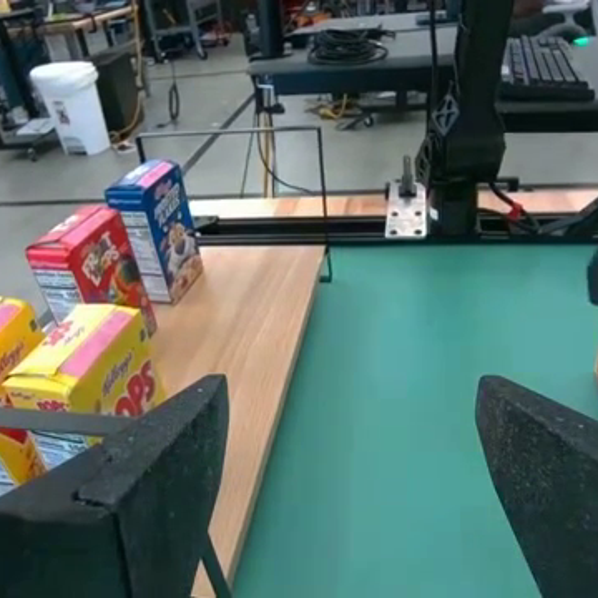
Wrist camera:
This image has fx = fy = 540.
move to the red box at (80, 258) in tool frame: 0.179 m left; 0.049 m down; 0.290 m forward.
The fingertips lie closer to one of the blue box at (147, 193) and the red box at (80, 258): the red box.
